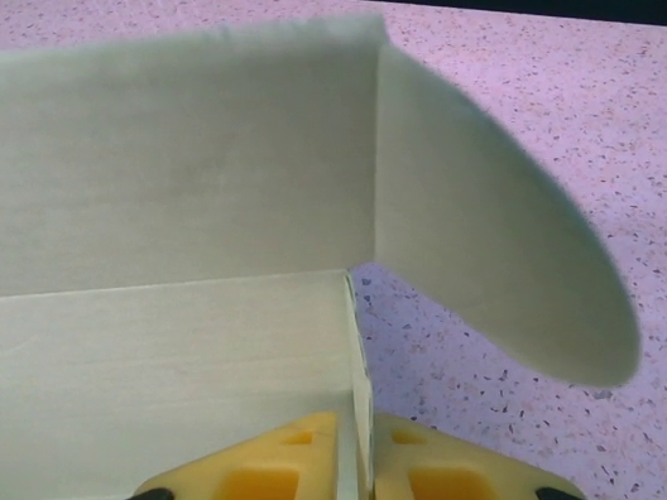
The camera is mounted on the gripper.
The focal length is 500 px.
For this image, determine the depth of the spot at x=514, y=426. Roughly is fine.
19cm.
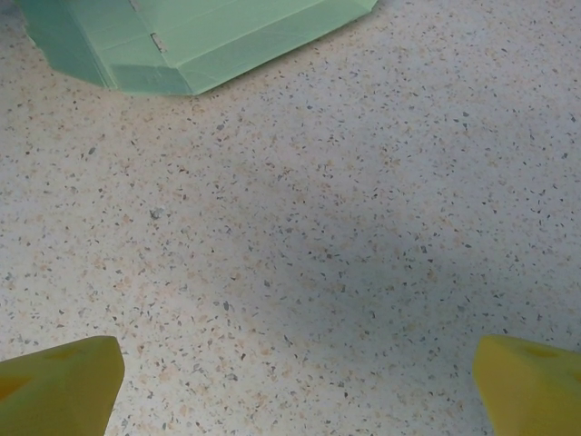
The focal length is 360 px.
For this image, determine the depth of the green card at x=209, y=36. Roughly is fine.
26cm.
